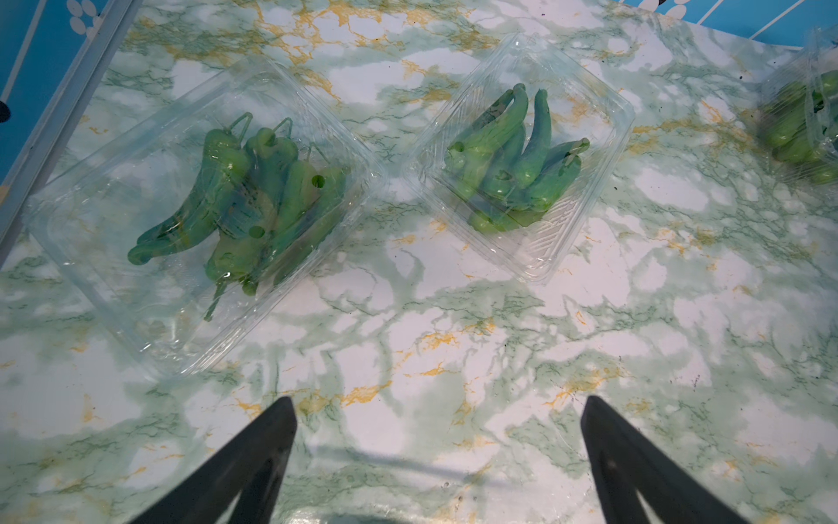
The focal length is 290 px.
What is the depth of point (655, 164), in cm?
31.9
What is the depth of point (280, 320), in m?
0.23
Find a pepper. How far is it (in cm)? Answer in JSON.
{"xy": [525, 171], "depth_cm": 23.1}
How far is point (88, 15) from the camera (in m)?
0.28
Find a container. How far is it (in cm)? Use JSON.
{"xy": [123, 190], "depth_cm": 23.2}
